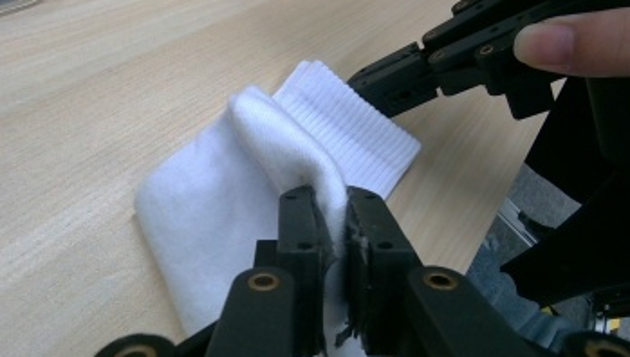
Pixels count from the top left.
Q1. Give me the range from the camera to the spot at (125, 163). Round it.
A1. Estimated at 16 cm.

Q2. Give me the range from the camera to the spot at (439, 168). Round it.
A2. Estimated at 24 cm.

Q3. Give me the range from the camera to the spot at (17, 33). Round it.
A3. Estimated at 16 cm.

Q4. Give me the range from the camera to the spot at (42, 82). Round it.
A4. Estimated at 15 cm.

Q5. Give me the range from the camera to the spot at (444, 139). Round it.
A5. Estimated at 26 cm.

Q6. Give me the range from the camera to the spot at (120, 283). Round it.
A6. Estimated at 14 cm.

